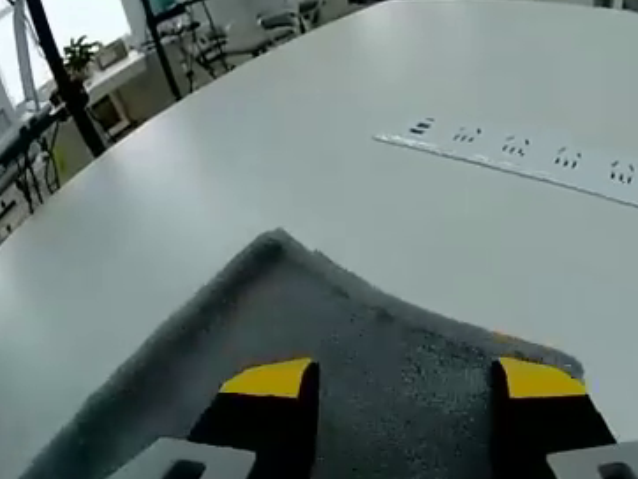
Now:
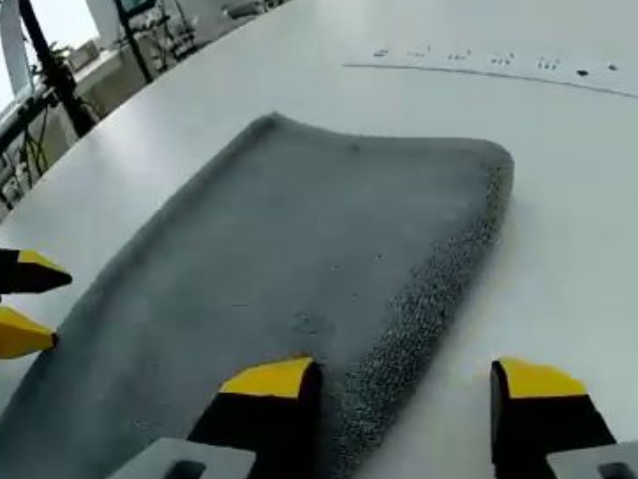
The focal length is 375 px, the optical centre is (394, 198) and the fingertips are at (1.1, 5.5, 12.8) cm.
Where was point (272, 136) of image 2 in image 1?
[278, 268]
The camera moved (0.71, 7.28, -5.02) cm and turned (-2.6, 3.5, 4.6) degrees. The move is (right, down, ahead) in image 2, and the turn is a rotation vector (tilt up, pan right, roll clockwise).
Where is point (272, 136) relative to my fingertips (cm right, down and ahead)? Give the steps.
Same point in image 1: (278, 268)
Lens distortion: small
Corrected for the turn = (278, 268) rotated by (2.6, -3.5, -4.6) degrees = (259, 262)
Shift in y = 262 - 136 = 126 px
Pixels from centre = 262 - 198 = 64 px
Depth = (focal length × move down - pixels from centre × move ahead) / shift = (375 × 7.28 - 64 × (-5.02)) / 126 = (2730 - (-321.28)) / 126 = 3051.28 / 126 = 24.2 cm
Right of the camera ≈ -8.3 cm
Down from the camera ≈ -4.2 cm
From the fingertips = (right, down, depth) - fingertips = (-8.3, -4.2, 24.2) - (1.1, 5.5, 12.8) = (-9.4, -9.7, 11.4) cm
Would closing now pinch that exact spot? no
